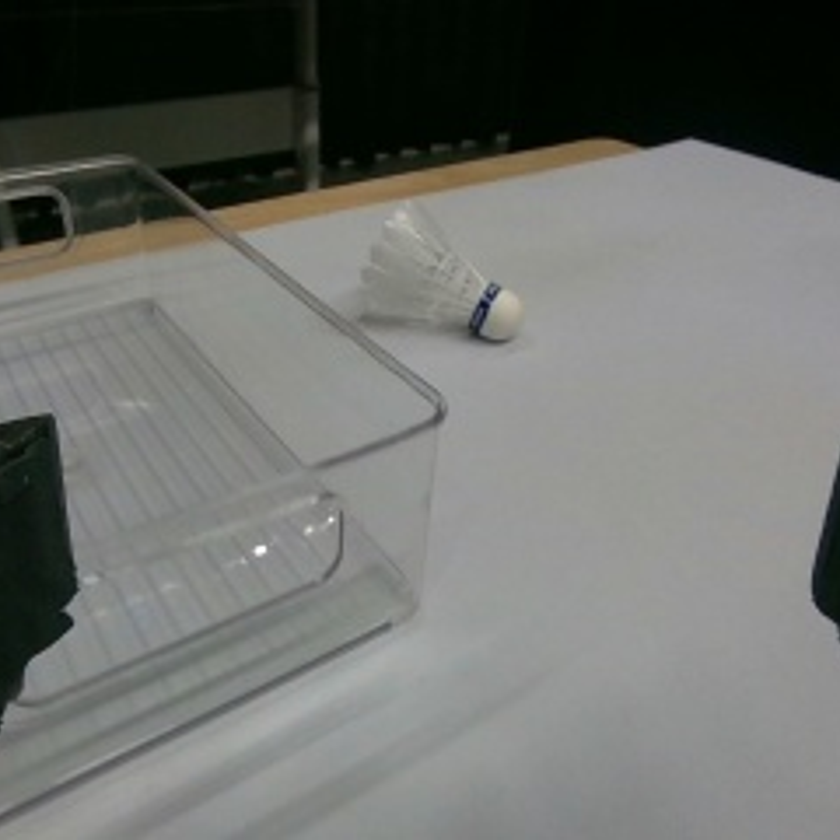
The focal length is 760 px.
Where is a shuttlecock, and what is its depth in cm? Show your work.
Location: (435, 288)
Edge pixels: (368, 257), (495, 281)
Size in pixels = sqrt((495 - 368)^2 + (281 - 257)^2) = 129 px
Physical size: about 6.7 cm
Distance = focal length * physical size / size in pixels = 760 * 6.7 / 129 = 39.5 cm
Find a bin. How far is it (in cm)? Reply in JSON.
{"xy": [365, 362], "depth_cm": 22.4}
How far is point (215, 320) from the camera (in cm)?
33.0
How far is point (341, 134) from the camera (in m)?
2.174
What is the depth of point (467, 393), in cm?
34.8
